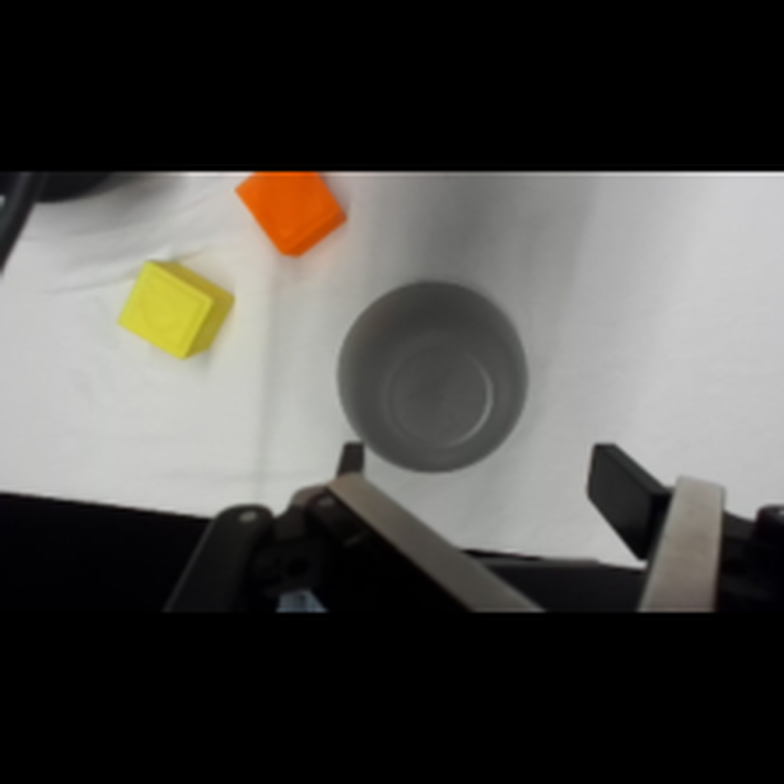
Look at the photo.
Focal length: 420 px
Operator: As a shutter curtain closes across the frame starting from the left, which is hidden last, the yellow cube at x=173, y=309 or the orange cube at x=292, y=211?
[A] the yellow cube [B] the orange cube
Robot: B
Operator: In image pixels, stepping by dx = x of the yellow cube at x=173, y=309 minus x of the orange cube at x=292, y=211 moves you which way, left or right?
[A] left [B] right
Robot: A
